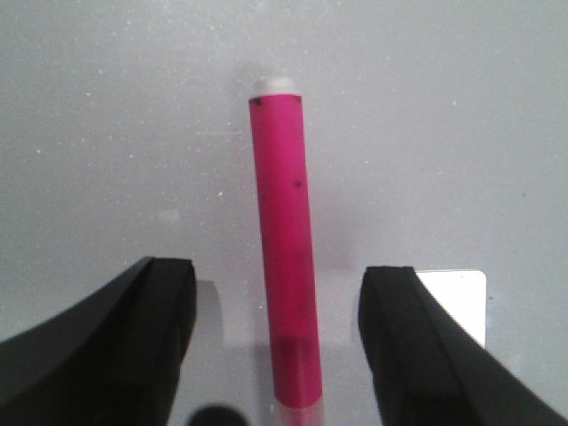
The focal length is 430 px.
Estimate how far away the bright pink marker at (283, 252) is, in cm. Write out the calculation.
Actual size ~ 1.4 cm
Opposite edges: (264, 254), (311, 250)
Size in pixels = sqrt((311 - 264)**2 + (254 - 250)**2) = 47 px
Distance = focal length * actual size / size in pixels = 430 * 1.4 / 47 = 12.8 cm
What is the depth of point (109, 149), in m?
0.137
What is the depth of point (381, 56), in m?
0.139
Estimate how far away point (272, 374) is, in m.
0.135
